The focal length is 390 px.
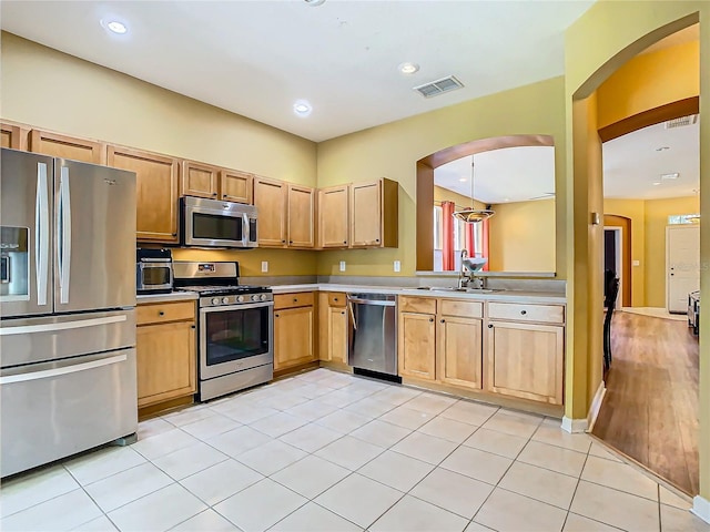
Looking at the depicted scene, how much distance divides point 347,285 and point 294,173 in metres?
1.54

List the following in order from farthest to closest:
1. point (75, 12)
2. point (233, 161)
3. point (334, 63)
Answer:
point (233, 161), point (334, 63), point (75, 12)

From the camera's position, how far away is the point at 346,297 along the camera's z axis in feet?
13.8

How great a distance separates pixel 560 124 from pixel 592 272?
1.28m

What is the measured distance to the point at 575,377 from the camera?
2.77 m

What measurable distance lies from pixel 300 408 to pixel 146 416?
3.91ft

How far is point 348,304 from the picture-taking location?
4180 mm

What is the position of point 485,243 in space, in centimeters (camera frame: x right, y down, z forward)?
(338, -59, 1002)

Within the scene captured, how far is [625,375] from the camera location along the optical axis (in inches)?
165

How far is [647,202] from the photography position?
9.37 meters

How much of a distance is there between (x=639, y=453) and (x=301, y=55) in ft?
11.9

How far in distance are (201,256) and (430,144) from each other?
8.60 ft

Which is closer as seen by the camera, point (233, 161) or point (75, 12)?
point (75, 12)

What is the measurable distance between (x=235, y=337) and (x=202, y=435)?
3.39 ft

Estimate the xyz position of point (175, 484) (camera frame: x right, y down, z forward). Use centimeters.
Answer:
(-96, 118, 207)

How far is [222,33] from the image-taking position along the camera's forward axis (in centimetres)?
271

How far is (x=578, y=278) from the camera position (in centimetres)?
279

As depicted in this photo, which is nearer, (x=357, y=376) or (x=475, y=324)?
(x=475, y=324)

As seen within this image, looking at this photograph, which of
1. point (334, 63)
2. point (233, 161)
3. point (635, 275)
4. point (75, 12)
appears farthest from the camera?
point (635, 275)

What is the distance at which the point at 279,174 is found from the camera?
4.56 m

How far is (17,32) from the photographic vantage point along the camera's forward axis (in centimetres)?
268

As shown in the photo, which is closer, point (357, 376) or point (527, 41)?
point (527, 41)

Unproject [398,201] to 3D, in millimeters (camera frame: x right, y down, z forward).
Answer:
(491, -728, 4332)
